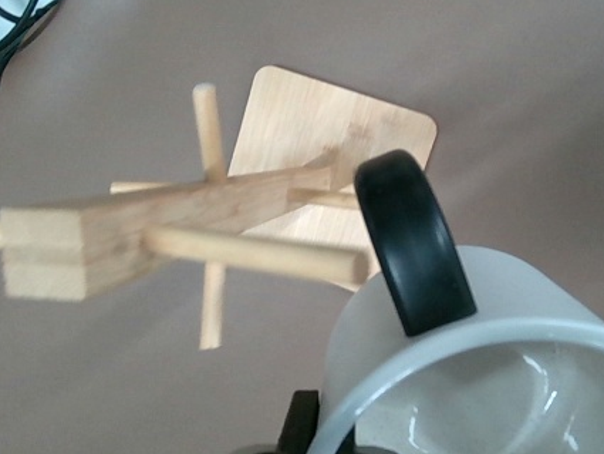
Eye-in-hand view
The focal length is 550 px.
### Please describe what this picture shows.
The picture shows a white mug with a black handle near a wooden stand with several pegs and a square base, on a plain greyish-brown surface.

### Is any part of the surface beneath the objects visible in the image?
Yes, it is visible.

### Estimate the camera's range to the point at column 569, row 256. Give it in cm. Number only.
43.6

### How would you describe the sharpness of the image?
Somewhat soft and slightly blurred.

